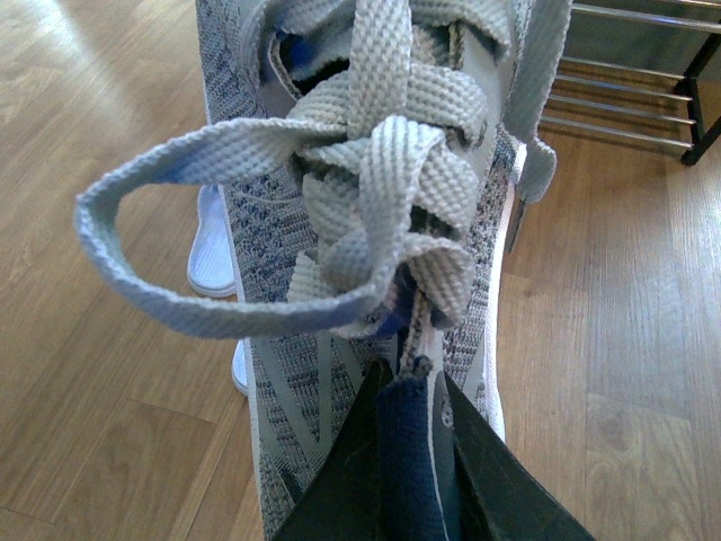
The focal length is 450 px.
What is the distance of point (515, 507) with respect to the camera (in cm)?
5.8

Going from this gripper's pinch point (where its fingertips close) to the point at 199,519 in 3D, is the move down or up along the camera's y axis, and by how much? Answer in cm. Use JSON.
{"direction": "down", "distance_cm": 21.0}

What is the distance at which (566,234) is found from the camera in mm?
620

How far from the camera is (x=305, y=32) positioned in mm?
77

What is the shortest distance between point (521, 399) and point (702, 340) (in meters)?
0.247

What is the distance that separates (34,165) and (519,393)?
30.39 inches

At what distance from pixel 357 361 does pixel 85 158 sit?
2.521 ft

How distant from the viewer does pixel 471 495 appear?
6.0 centimetres

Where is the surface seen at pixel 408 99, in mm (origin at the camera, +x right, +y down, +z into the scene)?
(7, -27, 68)

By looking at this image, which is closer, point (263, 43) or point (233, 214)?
point (263, 43)

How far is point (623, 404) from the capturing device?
498 mm

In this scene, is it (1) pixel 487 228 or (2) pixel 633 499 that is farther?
(2) pixel 633 499

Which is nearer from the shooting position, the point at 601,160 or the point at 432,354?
the point at 432,354

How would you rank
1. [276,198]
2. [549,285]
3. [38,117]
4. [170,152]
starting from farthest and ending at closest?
[38,117]
[549,285]
[276,198]
[170,152]

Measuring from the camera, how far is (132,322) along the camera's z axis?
553 mm

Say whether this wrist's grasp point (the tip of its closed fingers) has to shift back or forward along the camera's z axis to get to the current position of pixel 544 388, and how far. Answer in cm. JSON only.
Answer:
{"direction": "forward", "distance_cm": 40.6}

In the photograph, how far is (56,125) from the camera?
0.738 meters

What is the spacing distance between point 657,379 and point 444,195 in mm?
572

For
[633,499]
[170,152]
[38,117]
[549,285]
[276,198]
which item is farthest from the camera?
[38,117]

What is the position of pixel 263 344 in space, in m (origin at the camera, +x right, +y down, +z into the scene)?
(-0.022, 0.015, 0.103)

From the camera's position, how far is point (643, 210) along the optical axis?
0.644 meters

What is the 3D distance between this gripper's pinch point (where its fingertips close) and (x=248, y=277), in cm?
4.2

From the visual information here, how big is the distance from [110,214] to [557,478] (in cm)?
50.6

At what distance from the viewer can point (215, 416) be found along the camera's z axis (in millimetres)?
481

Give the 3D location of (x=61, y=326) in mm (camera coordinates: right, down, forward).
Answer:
(-370, 62, 553)

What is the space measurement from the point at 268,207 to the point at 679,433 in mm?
556

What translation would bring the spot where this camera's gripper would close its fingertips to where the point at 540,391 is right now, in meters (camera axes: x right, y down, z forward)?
(0.195, 0.109, 0.404)
